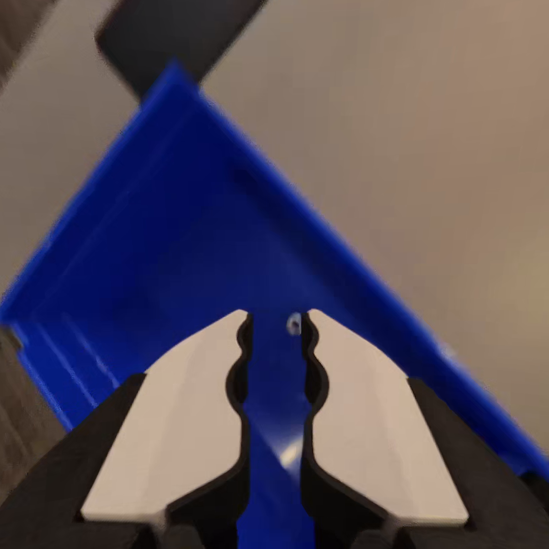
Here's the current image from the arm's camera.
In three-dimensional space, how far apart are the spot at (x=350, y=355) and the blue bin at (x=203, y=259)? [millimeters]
Approx. 239 mm.

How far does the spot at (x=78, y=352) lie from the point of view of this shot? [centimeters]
Approx. 28.7 cm.

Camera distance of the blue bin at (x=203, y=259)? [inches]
Approx. 12.7 in.

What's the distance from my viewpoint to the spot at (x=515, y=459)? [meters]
Approx. 0.163 m.

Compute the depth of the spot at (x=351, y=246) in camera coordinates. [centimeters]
Approx. 28.3 cm.

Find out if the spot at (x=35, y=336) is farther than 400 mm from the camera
No.

